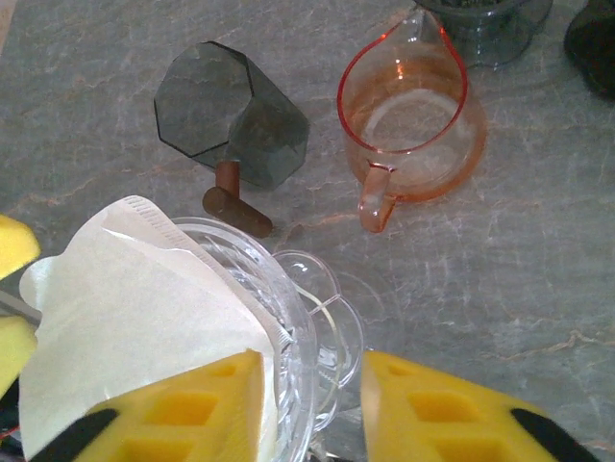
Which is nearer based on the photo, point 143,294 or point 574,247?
point 143,294

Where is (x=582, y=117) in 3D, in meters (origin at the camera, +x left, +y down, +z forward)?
(-0.189, -0.076, 0.258)

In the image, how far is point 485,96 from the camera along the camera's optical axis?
0.283 metres

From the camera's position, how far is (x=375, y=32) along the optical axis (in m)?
0.321

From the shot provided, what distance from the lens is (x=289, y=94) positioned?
34.4cm

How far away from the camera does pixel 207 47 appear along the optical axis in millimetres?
262

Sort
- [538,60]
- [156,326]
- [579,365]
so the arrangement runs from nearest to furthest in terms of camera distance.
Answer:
1. [156,326]
2. [579,365]
3. [538,60]

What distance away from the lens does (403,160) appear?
8.70 inches

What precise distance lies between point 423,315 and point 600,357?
0.365 feet

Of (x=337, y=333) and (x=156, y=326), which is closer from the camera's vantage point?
(x=156, y=326)

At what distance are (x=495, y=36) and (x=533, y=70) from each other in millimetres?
38

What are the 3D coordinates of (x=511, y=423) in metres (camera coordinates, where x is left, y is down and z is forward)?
(-0.032, 0.031, 0.059)

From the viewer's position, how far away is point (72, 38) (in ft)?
1.528

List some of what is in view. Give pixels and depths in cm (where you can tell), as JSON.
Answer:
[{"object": "wooden handle", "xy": [233, 210], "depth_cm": 25.7}, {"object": "orange glass pitcher", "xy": [413, 125]}, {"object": "white paper coffee filter", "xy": [125, 298], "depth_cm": 12.5}, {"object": "clear glass dripper", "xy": [288, 318]}]

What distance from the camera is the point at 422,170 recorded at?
24.6cm

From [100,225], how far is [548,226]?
0.885 ft

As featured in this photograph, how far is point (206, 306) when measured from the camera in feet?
0.378

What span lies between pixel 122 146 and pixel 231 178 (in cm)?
21.9
